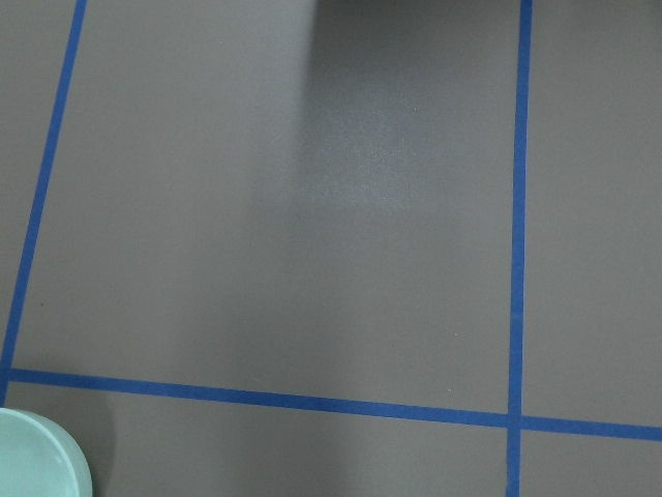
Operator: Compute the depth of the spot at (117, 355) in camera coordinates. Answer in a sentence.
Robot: Looking through the camera, the spot at (117, 355) is about 38.3 cm away.
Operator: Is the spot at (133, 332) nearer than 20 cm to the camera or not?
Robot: no
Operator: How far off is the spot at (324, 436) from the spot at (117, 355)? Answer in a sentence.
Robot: The real-world distance between the spot at (117, 355) and the spot at (324, 436) is approximately 17.7 cm.
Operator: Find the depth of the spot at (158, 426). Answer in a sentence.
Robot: The depth of the spot at (158, 426) is 37.2 cm.
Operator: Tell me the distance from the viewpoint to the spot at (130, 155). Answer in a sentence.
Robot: The spot at (130, 155) lies at roughly 41.2 cm from the camera.
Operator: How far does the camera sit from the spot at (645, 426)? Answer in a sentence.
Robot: The spot at (645, 426) has a depth from the camera of 36.1 cm.
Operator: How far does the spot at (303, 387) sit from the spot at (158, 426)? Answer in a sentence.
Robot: Between the spot at (158, 426) and the spot at (303, 387), the distance is 11.7 cm.
